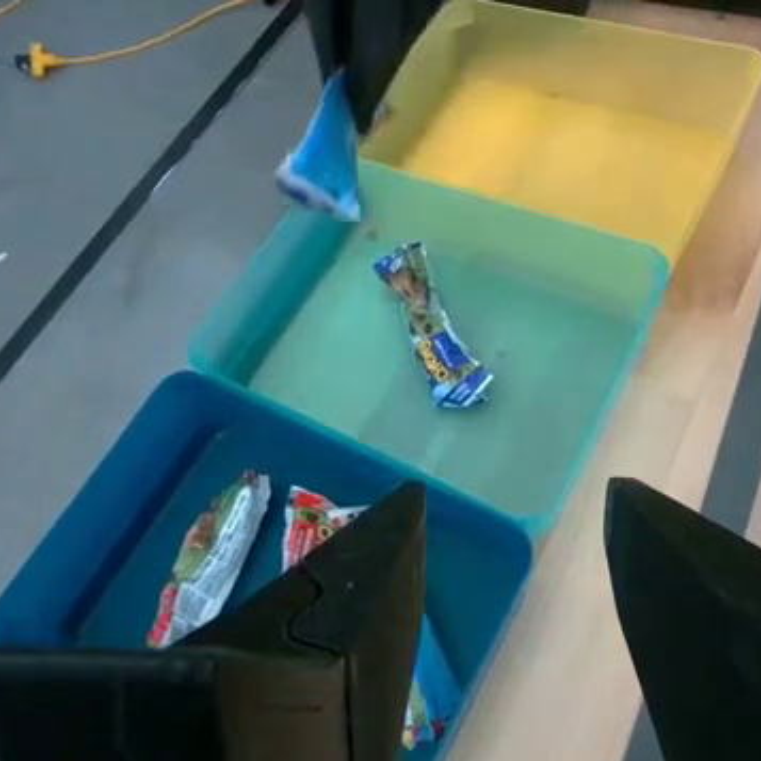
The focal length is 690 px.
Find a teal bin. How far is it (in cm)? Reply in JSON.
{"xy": [546, 284], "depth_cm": 48.1}
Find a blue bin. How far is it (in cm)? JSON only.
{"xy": [205, 433], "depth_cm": 46.9}
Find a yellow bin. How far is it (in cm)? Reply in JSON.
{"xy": [570, 116], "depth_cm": 56.0}
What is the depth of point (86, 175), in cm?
202.0
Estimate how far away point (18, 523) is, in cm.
148.9
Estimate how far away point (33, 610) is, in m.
0.394
